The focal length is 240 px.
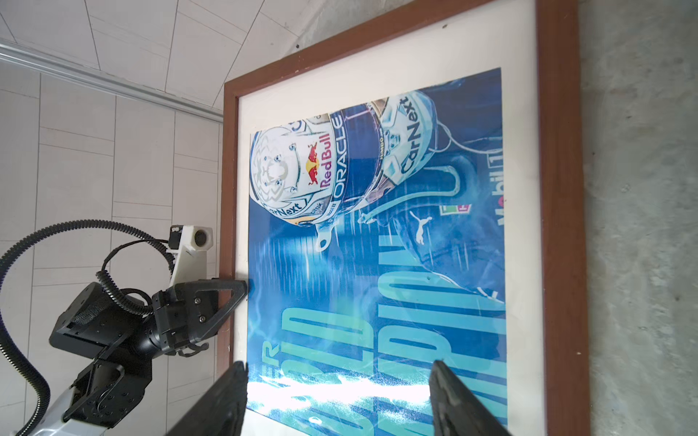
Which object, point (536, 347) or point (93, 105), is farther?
point (93, 105)

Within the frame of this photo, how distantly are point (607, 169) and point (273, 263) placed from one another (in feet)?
0.962

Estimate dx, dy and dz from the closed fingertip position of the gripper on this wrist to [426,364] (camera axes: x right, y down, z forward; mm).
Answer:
(76, 52, 111)

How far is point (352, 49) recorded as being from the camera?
244 mm

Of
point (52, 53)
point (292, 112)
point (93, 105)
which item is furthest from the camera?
point (93, 105)

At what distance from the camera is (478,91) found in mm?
186

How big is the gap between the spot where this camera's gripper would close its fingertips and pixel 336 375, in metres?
0.170

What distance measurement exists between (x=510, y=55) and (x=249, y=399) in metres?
0.411

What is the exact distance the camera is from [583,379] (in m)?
0.157

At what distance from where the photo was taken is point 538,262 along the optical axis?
17.2 centimetres

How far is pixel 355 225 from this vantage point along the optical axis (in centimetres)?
24.2

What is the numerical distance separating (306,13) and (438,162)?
1.473 feet

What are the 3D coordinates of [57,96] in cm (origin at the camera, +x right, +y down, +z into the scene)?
(-72.1, -33.6, 63.1)

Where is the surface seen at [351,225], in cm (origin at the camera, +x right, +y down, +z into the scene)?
(1.4, -0.8, 24.4)

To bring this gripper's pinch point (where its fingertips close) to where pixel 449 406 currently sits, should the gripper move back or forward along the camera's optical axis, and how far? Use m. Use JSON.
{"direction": "back", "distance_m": 0.022}

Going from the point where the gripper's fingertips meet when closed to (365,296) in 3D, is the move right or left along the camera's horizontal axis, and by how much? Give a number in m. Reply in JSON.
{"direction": "right", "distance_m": 0.028}

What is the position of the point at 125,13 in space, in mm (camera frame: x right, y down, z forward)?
(-422, -414, 489)

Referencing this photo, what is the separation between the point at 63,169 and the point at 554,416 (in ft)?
3.291

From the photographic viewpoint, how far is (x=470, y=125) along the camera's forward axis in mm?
189

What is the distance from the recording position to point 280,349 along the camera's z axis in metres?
0.281

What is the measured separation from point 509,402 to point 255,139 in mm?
354

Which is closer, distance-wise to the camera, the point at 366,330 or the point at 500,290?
the point at 500,290

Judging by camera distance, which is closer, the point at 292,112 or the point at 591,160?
the point at 591,160

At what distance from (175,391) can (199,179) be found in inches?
23.70

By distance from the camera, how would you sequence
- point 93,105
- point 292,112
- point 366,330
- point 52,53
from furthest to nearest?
point 93,105
point 52,53
point 292,112
point 366,330

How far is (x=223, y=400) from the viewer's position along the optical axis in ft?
0.242

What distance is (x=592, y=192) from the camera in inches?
6.25
